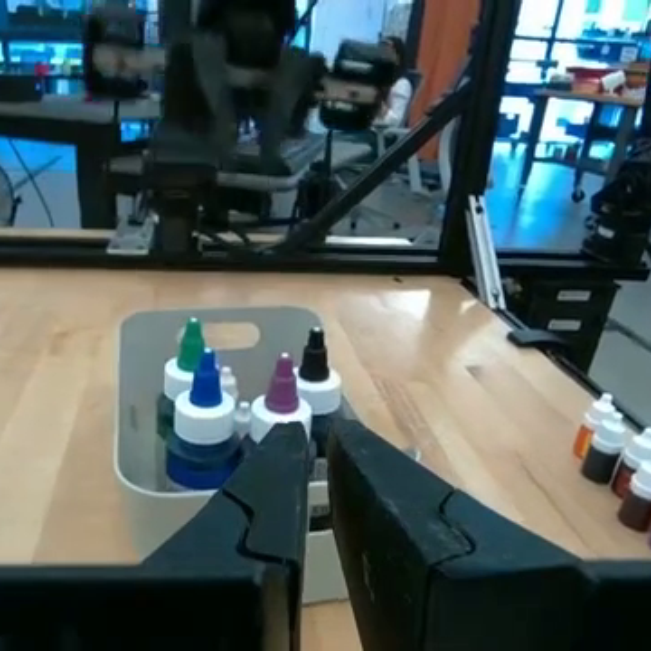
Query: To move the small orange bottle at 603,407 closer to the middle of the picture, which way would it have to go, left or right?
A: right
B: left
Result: B
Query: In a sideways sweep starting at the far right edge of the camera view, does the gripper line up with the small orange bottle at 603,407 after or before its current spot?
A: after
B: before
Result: B
